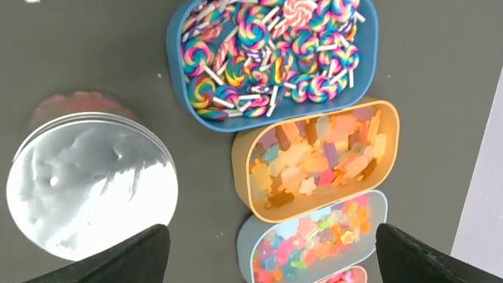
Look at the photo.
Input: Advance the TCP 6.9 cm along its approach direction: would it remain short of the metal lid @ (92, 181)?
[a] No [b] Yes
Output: a
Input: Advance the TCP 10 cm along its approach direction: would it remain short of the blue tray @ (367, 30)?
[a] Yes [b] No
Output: a
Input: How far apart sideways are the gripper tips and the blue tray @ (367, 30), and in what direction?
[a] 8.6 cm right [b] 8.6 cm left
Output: a
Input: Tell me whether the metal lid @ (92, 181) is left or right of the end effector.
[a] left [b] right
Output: a
